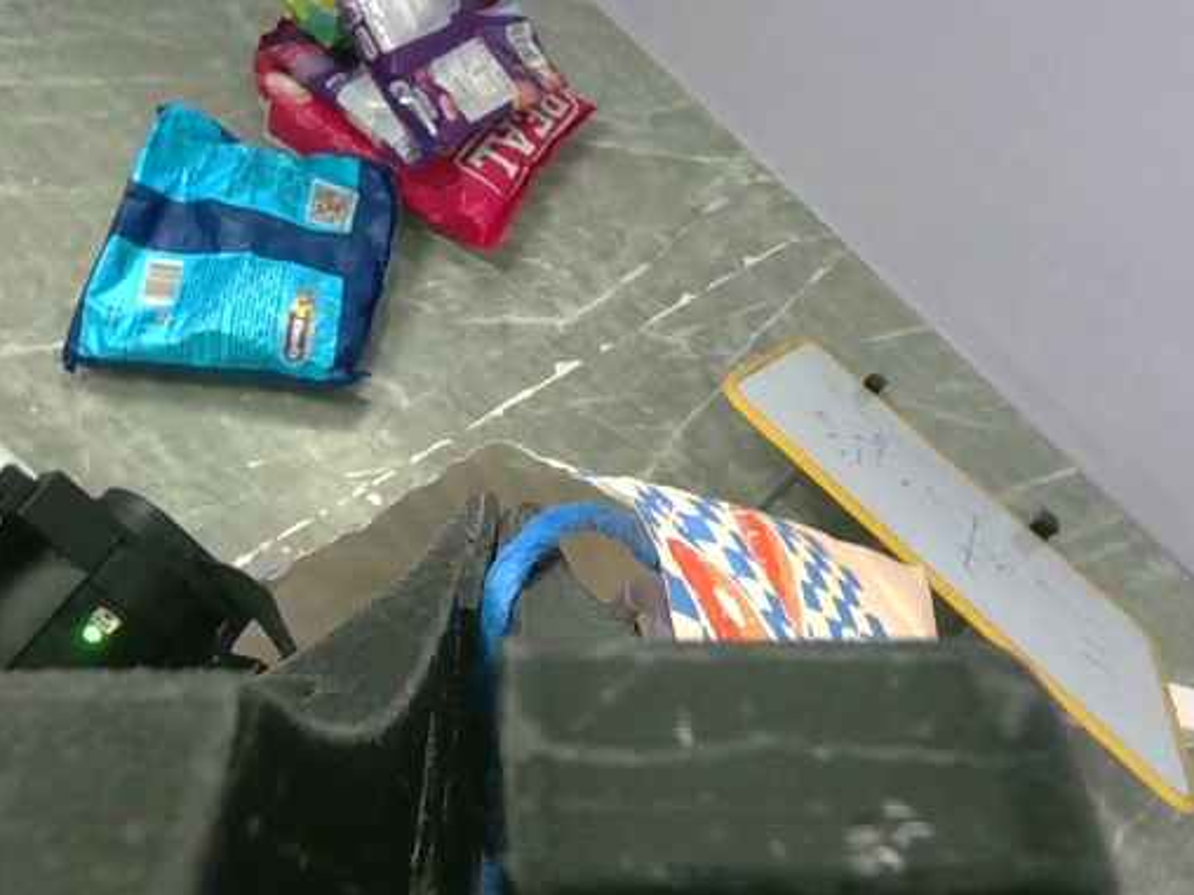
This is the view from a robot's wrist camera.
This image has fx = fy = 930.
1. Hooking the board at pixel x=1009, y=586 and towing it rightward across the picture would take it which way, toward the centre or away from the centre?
Away from the centre
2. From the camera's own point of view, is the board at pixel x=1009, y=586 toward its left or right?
Right
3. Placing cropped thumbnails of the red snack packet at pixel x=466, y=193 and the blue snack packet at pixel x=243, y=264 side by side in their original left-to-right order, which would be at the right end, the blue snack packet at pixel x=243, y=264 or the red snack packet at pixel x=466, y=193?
The red snack packet
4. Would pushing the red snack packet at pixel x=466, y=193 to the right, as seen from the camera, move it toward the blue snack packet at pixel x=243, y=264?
No
